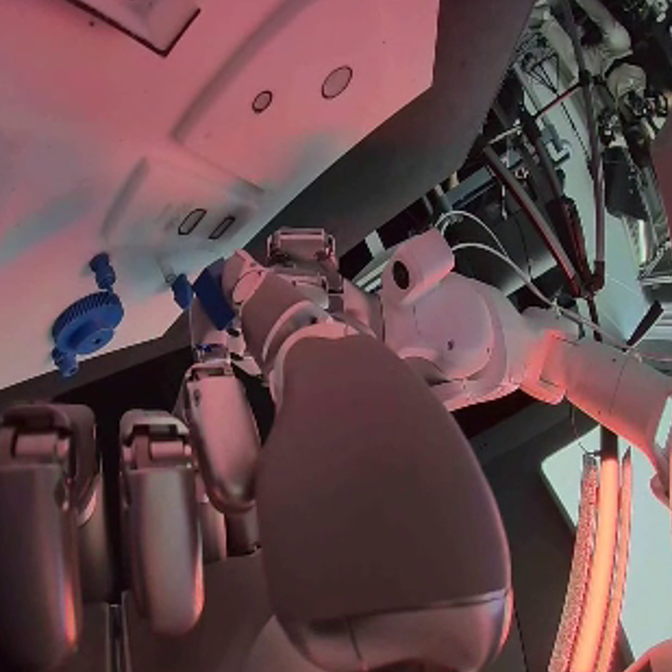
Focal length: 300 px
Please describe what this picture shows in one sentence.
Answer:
A close view of a robotic hand with metallic fingers near several blue parts on a pale surface, with another robotic arm or hand and assorted cables in the background.
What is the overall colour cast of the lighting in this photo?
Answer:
Reddish-pink
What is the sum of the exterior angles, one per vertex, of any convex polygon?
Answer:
360 degrees
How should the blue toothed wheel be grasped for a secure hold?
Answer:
Gently, by opposite sides of its rim
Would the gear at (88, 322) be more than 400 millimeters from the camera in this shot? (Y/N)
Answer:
N
